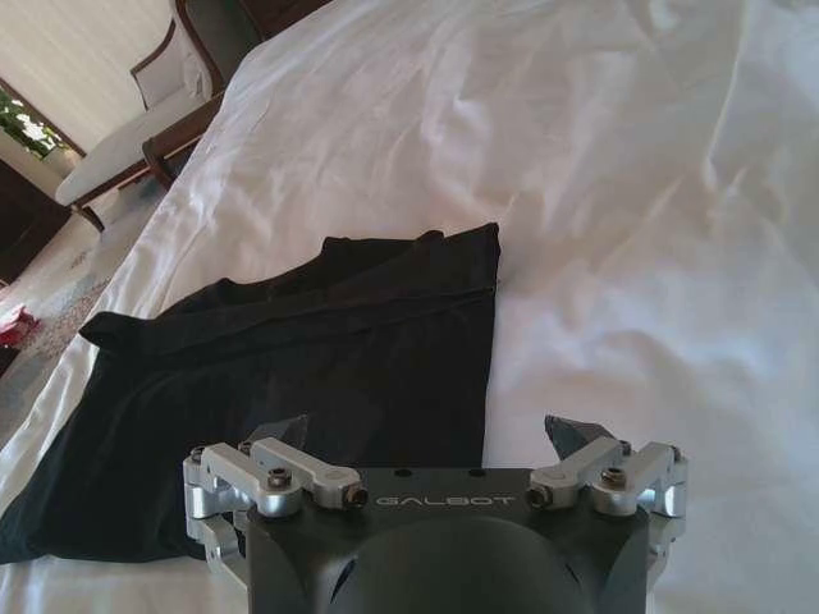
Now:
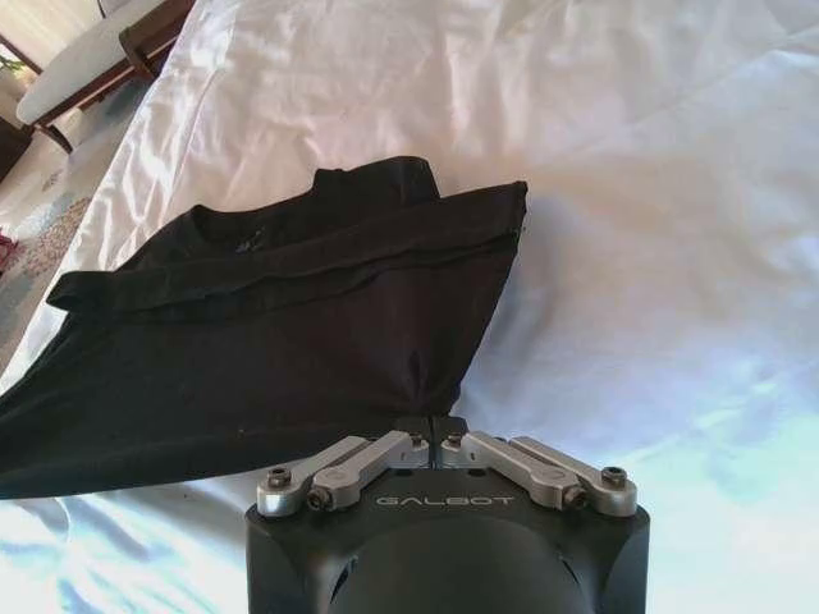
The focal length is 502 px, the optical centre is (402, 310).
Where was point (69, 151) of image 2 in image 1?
[101, 230]
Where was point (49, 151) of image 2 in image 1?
[83, 228]
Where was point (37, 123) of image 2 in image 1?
[74, 204]
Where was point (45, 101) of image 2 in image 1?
[83, 185]
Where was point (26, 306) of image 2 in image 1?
[33, 391]
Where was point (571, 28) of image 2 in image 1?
[580, 306]
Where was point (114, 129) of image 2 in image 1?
[144, 212]
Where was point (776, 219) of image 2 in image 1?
out of view
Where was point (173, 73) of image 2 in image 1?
[168, 211]
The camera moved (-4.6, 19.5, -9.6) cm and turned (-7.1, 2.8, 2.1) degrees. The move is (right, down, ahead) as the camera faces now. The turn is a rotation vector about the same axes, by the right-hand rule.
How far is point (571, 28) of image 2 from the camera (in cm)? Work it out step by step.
In image 1: (580, 306)
Lens distortion: small
Corrected for the turn = (580, 306) rotated by (7.1, -2.8, -2.1) degrees = (553, 238)
Shift in y = 238 - 28 = 210 px
Pixels from centre = 238 - 310 = -72 px
Depth = (focal length × move down - pixels from centre × move ahead) / shift = (502 × 19.5 - (-72) × (-9.6)) / 210 = (9789 - 691.2) / 210 = 9097.8 / 210 = 43.3 cm
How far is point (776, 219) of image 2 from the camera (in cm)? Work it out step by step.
In image 1: out of view, so can't triangulate
Depth ≈ 27.2 cm
